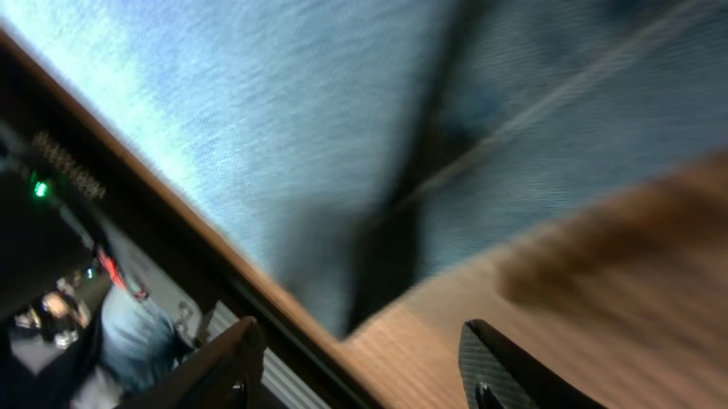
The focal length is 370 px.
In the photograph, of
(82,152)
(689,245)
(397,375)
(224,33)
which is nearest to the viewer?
(689,245)

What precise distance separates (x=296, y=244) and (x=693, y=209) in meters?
0.12

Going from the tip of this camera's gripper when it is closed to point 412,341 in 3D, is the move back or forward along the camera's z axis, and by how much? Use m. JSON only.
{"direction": "forward", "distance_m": 0.047}

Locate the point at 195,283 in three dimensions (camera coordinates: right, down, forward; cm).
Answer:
(-8.6, 4.2, 19.1)

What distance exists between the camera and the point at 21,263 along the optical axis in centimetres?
17.8

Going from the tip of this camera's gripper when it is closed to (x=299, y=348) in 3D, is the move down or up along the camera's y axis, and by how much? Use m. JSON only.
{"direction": "down", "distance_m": 0.043}

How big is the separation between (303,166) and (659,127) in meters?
0.09

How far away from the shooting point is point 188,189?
6.92 inches

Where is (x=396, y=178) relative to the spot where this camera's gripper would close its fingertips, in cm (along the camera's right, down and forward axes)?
(1.0, -4.1, 0.2)

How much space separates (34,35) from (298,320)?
19.4 centimetres

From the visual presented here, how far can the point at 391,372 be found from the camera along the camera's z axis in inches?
6.54

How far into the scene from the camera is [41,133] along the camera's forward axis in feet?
0.62

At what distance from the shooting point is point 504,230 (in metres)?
0.09

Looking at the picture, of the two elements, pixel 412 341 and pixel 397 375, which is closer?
pixel 412 341

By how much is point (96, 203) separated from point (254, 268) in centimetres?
8.7

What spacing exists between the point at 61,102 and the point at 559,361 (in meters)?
0.26

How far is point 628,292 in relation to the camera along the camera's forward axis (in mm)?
80

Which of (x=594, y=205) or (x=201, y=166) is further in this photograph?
(x=201, y=166)

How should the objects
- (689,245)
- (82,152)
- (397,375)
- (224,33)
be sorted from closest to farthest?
(689,245) < (224,33) < (397,375) < (82,152)

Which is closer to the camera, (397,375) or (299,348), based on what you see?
(397,375)

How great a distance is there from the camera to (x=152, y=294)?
8.00 inches

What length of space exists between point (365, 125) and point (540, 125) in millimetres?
40

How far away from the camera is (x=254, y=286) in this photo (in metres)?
0.20

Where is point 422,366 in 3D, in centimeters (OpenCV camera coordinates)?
(2.5, 6.6, 14.8)

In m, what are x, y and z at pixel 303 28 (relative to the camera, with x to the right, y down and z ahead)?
(-0.014, -0.042, 0.088)

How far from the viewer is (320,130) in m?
0.10

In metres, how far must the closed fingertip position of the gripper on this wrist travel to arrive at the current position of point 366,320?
0.06
